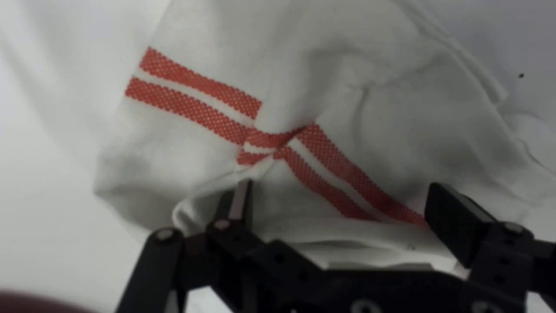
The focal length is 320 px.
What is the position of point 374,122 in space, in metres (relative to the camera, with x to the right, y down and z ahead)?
(0.045, -0.016, 0.148)

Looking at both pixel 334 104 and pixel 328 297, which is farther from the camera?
pixel 334 104

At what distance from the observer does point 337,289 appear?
3.06 inches

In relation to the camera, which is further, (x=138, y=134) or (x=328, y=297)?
(x=138, y=134)

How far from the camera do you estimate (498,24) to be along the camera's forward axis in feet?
0.430

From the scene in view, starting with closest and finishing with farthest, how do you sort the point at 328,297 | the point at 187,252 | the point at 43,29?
the point at 328,297 < the point at 187,252 < the point at 43,29

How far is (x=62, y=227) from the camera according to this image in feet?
0.594

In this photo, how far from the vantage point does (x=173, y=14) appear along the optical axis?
12.7cm

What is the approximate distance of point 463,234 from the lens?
0.435ft

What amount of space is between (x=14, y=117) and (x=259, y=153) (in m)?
0.114

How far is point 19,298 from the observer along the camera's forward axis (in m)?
0.209

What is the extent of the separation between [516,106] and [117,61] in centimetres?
18.3

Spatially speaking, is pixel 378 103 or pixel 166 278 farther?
pixel 378 103

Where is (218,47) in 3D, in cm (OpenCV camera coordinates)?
(-2.5, -4.6, 13.3)

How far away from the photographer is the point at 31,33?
131mm

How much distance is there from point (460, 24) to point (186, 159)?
0.133 m

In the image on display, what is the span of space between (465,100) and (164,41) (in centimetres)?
13.2

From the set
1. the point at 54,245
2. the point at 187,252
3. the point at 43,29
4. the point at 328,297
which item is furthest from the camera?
the point at 54,245

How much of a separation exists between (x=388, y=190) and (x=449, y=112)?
0.046 meters

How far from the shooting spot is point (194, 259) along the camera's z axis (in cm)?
10.8

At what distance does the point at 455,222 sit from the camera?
137 millimetres

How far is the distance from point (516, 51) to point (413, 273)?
10.9cm

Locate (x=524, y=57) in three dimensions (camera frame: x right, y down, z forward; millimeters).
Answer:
(106, -43, 138)
